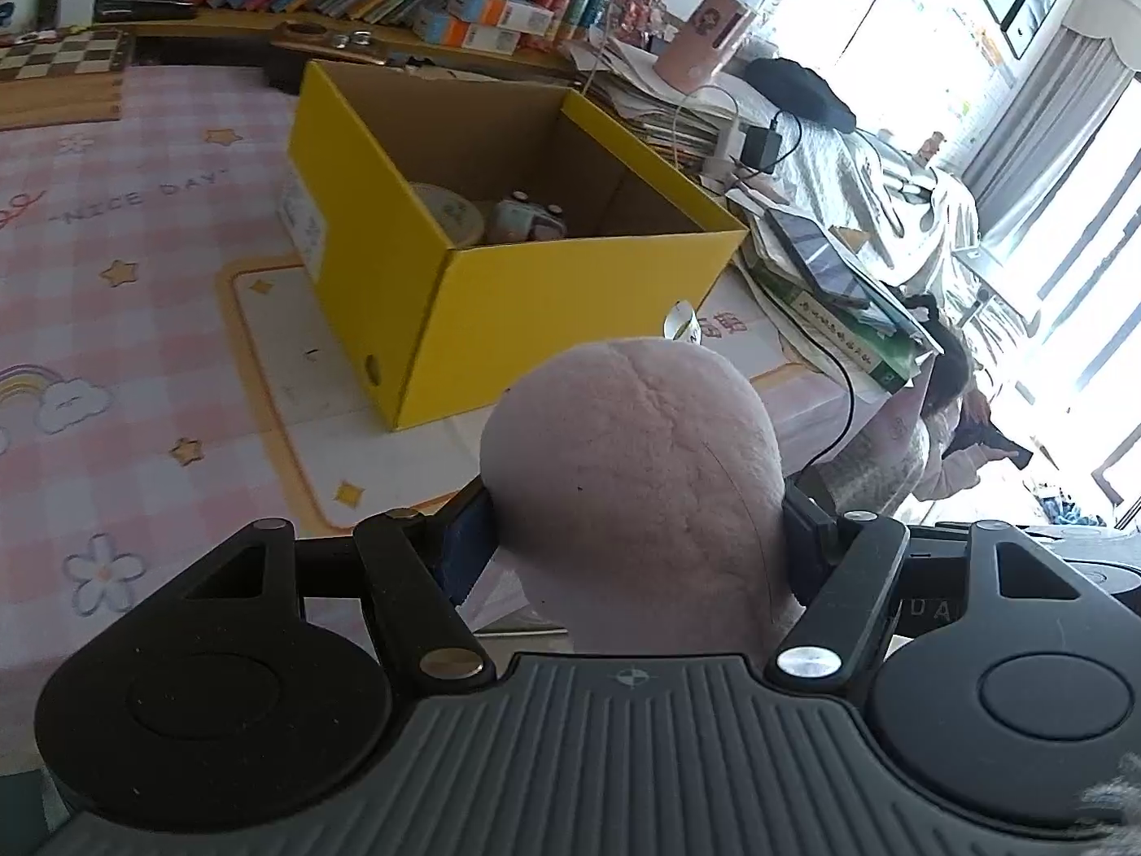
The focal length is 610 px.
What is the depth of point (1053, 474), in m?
2.913
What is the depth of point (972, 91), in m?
2.512
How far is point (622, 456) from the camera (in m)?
0.114
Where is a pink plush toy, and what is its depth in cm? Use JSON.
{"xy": [636, 485], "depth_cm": 11.2}
